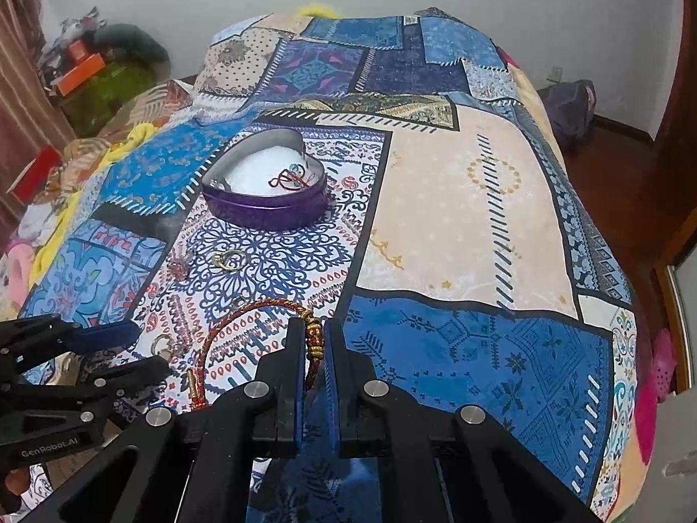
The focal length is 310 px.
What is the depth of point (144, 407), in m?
0.15
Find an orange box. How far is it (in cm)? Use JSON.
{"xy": [92, 64], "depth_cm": 106.8}
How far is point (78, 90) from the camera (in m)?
1.15
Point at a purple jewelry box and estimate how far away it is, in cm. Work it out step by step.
Location: (302, 207)
Opposite edges: (206, 201), (323, 166)
Size in pixels = √((323 − 206)² + (201 − 166)²) = 122 px
True size ≈ 9.6 cm
Depth = focal length × true size / size in pixels = 310 × 9.6 / 122 = 24.4 cm
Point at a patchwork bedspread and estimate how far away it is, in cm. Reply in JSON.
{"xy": [462, 265], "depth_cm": 19.1}
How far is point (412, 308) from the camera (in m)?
0.17
